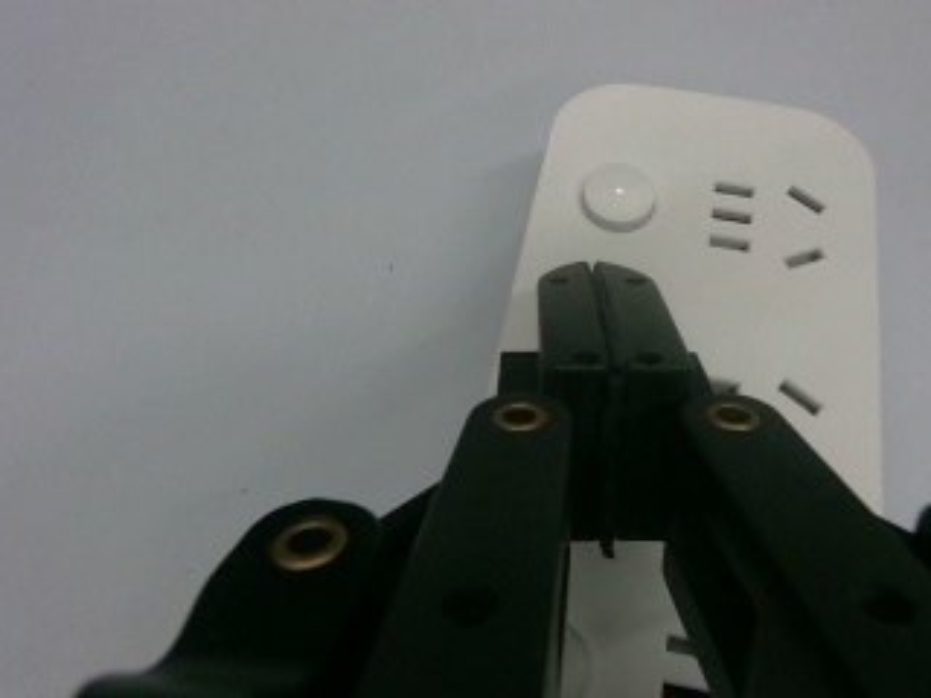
Find the round button. Give the pixel, then the depth in inches.
Answer: (618,196), 5 inches
